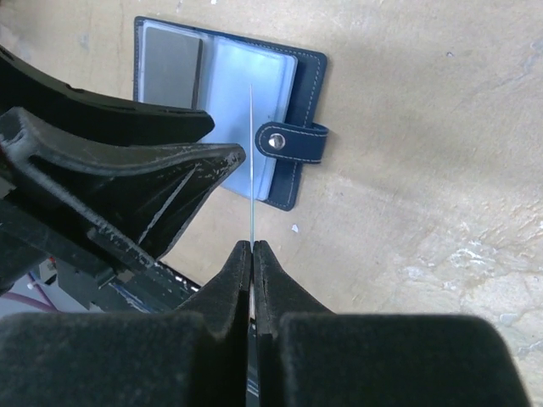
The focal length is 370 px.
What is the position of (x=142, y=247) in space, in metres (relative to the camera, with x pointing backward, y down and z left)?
(-0.187, 0.023, 0.067)

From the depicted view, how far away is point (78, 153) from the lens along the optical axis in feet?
0.419

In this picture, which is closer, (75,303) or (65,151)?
(65,151)

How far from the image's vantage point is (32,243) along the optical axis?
139mm

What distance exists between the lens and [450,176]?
202 millimetres

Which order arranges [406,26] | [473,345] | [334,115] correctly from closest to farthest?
[473,345], [406,26], [334,115]

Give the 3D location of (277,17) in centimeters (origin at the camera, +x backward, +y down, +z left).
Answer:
(-22.6, -11.4, -0.4)

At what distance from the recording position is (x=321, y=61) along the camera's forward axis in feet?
0.707

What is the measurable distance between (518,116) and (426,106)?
4.2 centimetres

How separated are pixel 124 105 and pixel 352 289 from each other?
183 mm

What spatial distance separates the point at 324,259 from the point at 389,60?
13.2 centimetres

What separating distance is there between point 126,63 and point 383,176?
22.8 cm

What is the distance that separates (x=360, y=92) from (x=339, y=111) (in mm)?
16

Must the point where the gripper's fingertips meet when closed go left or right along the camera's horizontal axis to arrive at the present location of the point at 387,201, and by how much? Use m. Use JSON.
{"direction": "right", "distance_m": 0.077}

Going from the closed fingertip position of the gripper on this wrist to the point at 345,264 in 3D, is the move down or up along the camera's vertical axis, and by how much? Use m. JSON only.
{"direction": "down", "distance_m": 0.023}

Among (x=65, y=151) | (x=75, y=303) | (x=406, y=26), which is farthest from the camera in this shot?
(x=75, y=303)

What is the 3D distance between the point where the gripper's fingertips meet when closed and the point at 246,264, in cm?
3.7

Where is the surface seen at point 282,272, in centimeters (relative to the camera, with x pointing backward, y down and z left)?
(-10.7, 2.0, -0.3)

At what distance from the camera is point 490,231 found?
0.654 ft

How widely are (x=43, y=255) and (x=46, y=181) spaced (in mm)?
54

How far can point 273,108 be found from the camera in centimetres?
23.0

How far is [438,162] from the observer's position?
0.666 ft

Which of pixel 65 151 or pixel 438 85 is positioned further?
pixel 438 85

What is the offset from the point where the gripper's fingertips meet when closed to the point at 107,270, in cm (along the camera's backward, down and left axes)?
(-2.5, 1.5, 7.2)

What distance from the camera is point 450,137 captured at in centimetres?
19.7

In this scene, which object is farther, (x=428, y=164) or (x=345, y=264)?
(x=345, y=264)

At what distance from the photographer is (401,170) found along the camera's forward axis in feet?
0.702
